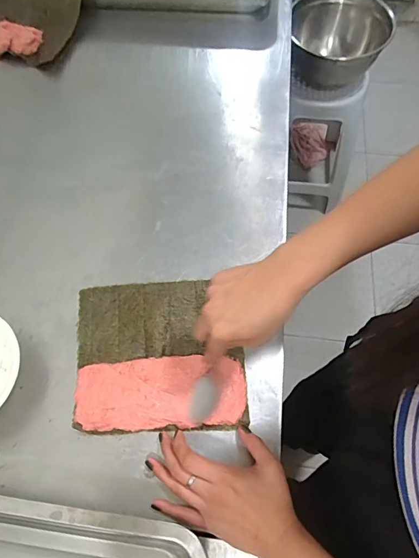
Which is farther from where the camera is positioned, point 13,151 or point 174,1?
point 174,1

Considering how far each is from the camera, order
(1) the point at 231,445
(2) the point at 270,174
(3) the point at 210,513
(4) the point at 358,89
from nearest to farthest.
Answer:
(3) the point at 210,513 → (1) the point at 231,445 → (2) the point at 270,174 → (4) the point at 358,89

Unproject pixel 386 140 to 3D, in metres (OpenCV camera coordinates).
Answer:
(0.758, -0.589, 1.838)

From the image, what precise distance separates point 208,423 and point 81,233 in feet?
1.023

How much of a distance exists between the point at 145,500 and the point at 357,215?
13.74 inches

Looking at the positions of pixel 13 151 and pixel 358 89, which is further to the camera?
pixel 358 89

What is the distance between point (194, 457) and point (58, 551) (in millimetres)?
171

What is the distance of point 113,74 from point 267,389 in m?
0.564

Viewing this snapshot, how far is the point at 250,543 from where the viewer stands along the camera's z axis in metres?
0.373

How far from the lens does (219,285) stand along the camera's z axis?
38.4 centimetres

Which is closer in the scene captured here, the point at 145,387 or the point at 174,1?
the point at 145,387

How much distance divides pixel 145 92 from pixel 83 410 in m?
0.514

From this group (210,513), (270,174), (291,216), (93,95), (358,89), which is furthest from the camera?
(291,216)

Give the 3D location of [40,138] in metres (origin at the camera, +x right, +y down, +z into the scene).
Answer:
(-0.263, -0.217, 0.632)

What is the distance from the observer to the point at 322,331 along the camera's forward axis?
130.0 cm

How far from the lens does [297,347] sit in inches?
49.63

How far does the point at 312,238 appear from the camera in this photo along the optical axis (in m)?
0.372

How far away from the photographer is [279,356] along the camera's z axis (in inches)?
19.44

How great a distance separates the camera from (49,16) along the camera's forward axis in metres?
0.716

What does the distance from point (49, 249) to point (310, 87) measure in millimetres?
941

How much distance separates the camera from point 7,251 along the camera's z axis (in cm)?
54.9

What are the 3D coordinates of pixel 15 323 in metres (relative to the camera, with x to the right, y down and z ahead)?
(-0.246, 0.057, 0.498)

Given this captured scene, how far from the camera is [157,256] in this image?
550 mm
